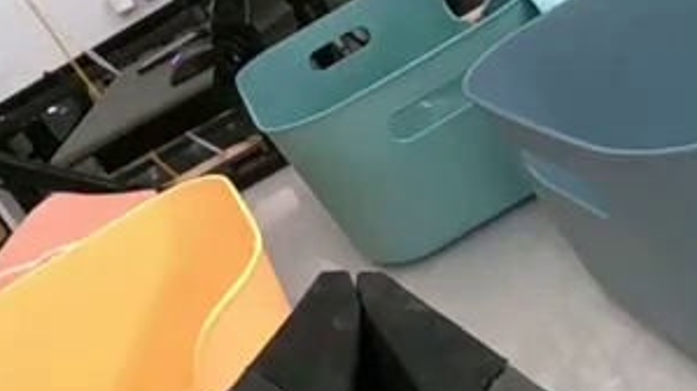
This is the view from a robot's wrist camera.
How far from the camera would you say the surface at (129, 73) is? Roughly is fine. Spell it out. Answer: one hundred forty-four centimetres
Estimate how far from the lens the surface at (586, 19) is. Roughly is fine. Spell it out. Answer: thirty-eight centimetres
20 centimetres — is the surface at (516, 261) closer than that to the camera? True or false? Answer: false
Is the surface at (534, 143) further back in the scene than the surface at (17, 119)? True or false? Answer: false
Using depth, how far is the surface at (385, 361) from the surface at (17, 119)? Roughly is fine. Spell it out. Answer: three hundred forty centimetres
